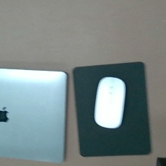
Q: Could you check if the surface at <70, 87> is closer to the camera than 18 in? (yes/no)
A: no
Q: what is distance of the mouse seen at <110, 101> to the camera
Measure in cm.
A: 59.1 cm
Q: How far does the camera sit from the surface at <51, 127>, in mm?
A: 634 mm
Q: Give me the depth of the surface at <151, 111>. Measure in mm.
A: 598 mm
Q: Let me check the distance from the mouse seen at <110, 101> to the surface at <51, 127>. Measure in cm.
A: 15.1 cm
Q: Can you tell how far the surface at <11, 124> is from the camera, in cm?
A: 65.1 cm
